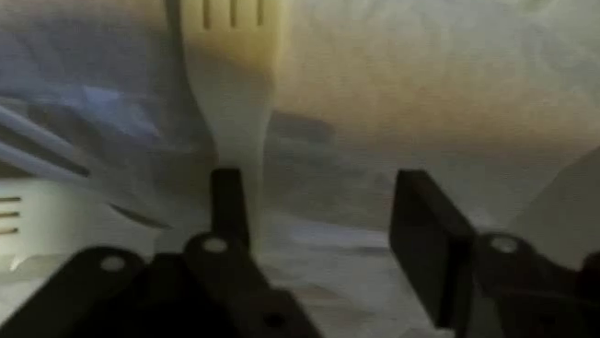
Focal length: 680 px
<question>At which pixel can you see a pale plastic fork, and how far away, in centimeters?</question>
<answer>(236, 41), 13.9 centimeters</answer>
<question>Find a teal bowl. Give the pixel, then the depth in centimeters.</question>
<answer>I can't spot any teal bowl.</answer>
